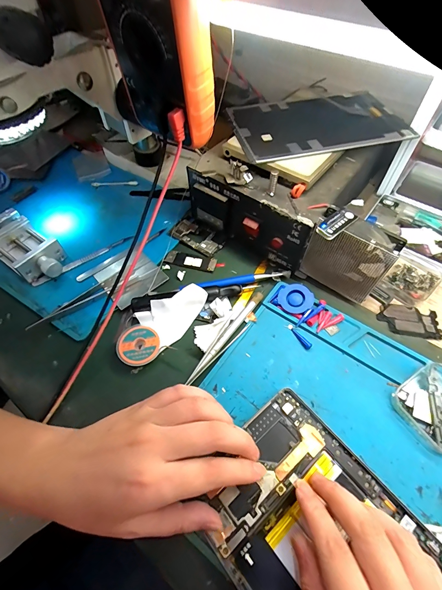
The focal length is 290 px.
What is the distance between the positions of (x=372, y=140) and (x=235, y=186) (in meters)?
0.165

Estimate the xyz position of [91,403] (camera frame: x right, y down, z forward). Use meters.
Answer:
(-0.126, 0.105, 0.280)

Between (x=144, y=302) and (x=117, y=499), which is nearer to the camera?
(x=117, y=499)

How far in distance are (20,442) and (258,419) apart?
0.189 m

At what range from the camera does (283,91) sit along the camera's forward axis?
1.620 feet

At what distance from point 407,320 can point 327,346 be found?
0.096 metres

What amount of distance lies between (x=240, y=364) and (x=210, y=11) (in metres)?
0.286

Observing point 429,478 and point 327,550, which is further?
point 429,478

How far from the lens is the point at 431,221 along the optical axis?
15.64 inches

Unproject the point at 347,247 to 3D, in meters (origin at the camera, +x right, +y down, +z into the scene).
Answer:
(0.124, -0.046, 0.284)

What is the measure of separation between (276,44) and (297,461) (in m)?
0.573

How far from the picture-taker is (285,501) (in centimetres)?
22.7

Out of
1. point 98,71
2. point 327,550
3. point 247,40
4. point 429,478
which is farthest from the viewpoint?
point 247,40

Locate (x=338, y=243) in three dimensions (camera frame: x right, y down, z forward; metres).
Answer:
(0.116, -0.051, 0.286)

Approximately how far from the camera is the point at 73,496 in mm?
186

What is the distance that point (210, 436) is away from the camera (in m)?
0.204

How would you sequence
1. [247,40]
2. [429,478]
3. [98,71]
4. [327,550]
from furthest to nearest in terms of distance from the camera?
[247,40] → [98,71] → [429,478] → [327,550]

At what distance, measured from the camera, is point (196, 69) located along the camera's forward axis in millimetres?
217

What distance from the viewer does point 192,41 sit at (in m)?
0.203

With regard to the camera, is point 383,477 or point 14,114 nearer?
point 383,477

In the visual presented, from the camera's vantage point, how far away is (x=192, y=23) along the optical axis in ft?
0.640

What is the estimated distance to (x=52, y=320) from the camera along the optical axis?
322 mm

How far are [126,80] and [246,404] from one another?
31.5 centimetres
